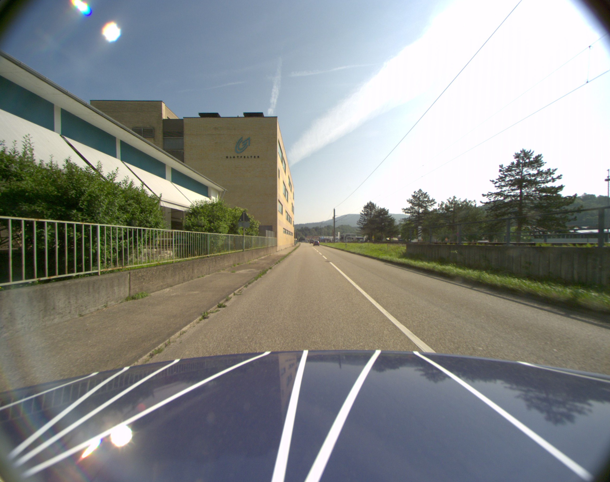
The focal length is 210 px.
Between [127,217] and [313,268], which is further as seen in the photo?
[313,268]

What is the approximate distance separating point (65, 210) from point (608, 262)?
1252cm

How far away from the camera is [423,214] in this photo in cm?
4522

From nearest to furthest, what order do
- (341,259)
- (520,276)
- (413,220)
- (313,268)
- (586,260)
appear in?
(586,260)
(520,276)
(313,268)
(341,259)
(413,220)

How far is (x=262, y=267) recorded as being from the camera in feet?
42.5

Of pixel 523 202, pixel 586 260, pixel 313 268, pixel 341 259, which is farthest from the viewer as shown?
pixel 523 202

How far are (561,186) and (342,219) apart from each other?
40.1 meters

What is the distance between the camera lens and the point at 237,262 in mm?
12882

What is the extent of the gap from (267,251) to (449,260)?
51.5 ft

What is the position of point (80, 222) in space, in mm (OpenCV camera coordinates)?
(-5319, -493, 5057)

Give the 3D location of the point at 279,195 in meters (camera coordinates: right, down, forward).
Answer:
(-3.85, -6.86, 31.06)

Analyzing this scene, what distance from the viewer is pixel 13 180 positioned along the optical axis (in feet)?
14.6

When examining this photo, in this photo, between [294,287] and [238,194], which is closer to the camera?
[294,287]

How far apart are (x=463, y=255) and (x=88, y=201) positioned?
508 inches

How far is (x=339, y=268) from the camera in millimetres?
12672

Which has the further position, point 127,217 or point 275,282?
point 275,282

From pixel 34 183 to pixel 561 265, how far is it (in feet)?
45.2

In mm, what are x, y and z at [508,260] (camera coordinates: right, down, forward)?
(7025, 599, 7431)

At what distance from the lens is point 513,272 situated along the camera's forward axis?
727 centimetres

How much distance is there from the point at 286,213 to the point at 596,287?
38.7 meters

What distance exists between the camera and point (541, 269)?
252 inches

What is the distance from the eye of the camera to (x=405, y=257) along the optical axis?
48.7ft

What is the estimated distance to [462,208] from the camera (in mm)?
34495
